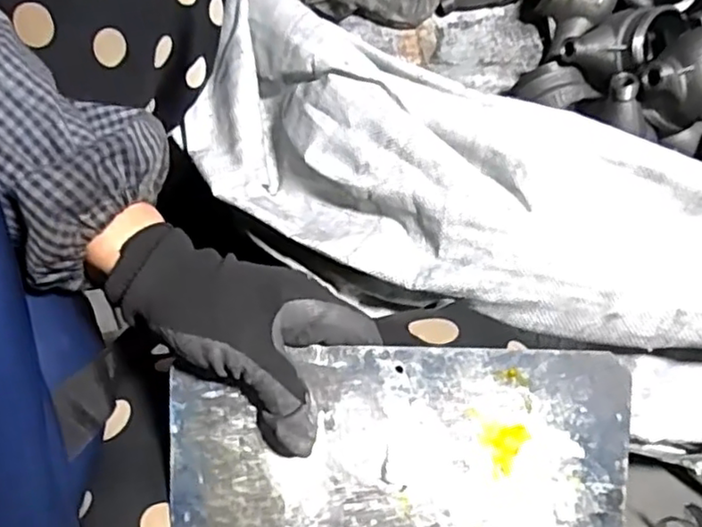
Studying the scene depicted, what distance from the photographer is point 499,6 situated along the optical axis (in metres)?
0.788

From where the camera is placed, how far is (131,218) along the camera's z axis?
315 mm

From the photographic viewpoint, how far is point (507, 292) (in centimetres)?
49.9

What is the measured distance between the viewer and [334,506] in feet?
1.096

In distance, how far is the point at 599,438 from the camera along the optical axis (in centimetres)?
33.1

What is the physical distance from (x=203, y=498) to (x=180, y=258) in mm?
130

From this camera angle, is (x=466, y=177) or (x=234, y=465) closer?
(x=234, y=465)

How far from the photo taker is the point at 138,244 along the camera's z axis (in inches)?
12.00

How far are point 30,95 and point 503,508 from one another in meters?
0.317

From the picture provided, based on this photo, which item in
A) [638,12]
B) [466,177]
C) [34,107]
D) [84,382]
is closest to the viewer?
[34,107]

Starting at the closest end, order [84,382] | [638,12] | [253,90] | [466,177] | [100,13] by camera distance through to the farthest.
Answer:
[84,382] < [100,13] < [466,177] < [253,90] < [638,12]

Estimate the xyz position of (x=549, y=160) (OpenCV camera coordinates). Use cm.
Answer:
(16.4, -8.6, 53.3)

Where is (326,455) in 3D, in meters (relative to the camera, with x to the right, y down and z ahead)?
(-0.013, 0.101, 0.332)

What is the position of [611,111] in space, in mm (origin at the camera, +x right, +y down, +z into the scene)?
(245, -143, 608)

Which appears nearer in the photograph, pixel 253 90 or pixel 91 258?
pixel 91 258

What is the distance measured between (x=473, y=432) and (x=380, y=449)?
0.049 m

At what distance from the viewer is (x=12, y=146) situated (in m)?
0.299

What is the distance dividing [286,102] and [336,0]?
0.781 ft

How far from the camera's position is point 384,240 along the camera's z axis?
0.534 meters

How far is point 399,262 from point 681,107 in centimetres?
32.0

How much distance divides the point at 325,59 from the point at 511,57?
0.324 meters

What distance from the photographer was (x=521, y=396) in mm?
329

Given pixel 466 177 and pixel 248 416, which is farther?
pixel 466 177
